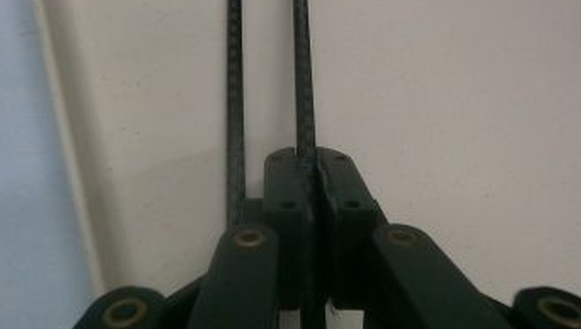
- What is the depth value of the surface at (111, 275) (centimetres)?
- About 9.4 centimetres.
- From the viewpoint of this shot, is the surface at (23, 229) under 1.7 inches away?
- nope
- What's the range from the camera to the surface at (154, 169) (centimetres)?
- Maybe 10.5 centimetres.
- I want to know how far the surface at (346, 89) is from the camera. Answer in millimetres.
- 136 millimetres, roughly.
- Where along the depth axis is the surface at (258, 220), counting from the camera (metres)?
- Approximately 0.079 metres.
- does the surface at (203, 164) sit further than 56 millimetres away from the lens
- yep
